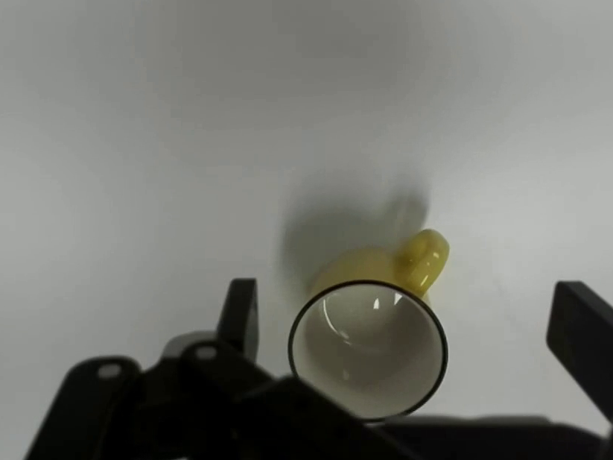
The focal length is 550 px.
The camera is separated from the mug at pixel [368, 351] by 40 cm.
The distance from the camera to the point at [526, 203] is 37 cm.
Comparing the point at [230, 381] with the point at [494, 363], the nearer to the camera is the point at [230, 381].
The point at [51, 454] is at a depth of 9 cm.
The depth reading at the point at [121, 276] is 42 cm.
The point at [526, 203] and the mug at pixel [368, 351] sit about 15 cm from each other.
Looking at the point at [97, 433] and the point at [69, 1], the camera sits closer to the point at [97, 433].
